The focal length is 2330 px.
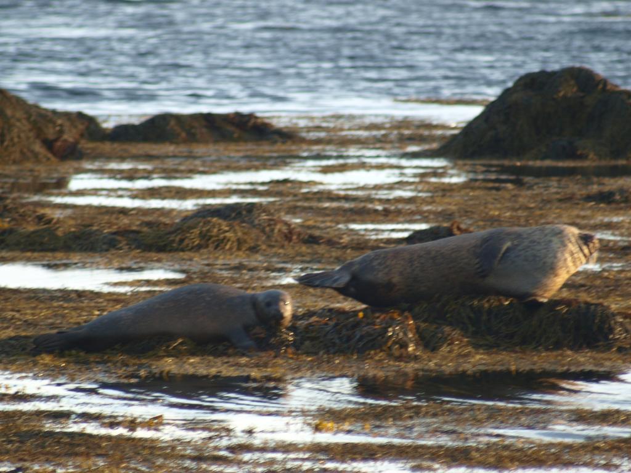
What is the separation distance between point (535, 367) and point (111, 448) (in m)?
3.72

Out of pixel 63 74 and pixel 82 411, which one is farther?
pixel 63 74

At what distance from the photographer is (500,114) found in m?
35.4

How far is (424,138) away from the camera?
39.9 metres

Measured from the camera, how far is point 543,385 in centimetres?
1161

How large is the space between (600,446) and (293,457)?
1292 millimetres

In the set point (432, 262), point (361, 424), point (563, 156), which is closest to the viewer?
point (361, 424)

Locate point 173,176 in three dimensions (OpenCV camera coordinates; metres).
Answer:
(-1.83, -0.77, 30.09)

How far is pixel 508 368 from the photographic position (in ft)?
40.4

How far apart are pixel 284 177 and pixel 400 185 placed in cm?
257

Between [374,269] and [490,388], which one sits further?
[374,269]

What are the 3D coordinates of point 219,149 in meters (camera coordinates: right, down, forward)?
(-1.52, -1.37, 36.97)

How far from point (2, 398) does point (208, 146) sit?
2716 centimetres

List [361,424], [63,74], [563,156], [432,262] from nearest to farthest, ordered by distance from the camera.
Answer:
1. [361,424]
2. [432,262]
3. [563,156]
4. [63,74]

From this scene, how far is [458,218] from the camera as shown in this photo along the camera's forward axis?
74.4 feet

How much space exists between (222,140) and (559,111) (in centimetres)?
707

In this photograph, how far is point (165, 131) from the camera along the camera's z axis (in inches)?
1563

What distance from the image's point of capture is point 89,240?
19484mm

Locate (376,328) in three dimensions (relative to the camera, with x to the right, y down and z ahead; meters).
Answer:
(0.34, 0.51, 12.92)

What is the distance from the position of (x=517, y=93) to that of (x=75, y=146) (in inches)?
267

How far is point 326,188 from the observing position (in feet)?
89.7

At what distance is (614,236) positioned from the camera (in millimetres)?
20516
